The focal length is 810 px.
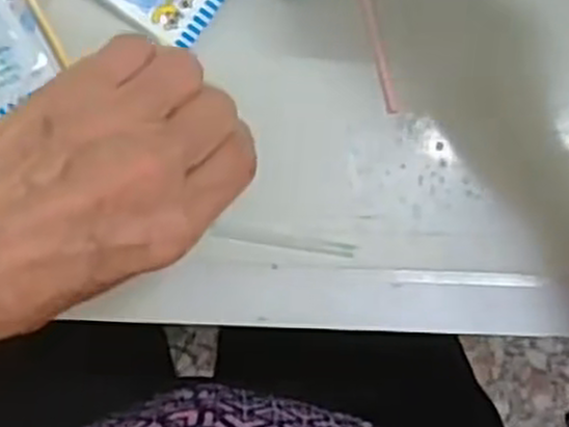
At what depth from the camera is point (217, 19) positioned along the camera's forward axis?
34.8cm

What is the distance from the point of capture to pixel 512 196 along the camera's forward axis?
0.359 m

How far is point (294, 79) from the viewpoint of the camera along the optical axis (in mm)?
354

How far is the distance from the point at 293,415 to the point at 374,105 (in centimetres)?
16.0

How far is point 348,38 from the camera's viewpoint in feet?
1.155

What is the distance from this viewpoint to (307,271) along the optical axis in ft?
1.130

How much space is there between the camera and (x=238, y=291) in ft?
1.118

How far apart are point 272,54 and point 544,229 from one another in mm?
139

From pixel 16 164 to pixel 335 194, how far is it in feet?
0.477

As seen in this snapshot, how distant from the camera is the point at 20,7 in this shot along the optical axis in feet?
1.119

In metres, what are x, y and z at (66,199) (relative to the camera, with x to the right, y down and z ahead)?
(-0.067, -0.004, 0.250)

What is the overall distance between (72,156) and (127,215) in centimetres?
2.5

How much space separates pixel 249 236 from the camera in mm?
347

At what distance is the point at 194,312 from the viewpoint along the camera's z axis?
1.104 ft

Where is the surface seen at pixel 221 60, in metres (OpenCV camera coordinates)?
(-0.028, -0.067, 0.351)

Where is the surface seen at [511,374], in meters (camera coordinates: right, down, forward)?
(0.260, 0.181, 0.981)

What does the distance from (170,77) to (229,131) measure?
0.095 ft
